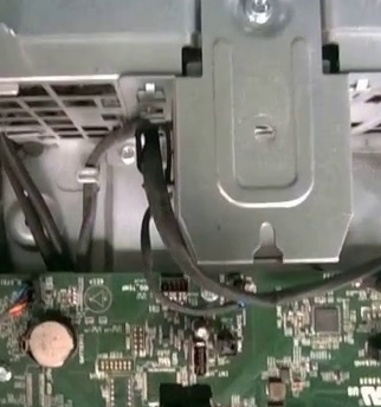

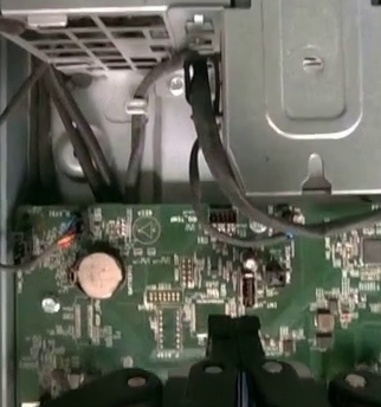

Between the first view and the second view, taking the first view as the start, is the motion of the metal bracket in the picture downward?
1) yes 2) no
2
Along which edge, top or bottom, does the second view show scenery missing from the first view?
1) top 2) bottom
2
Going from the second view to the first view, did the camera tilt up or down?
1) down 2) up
2
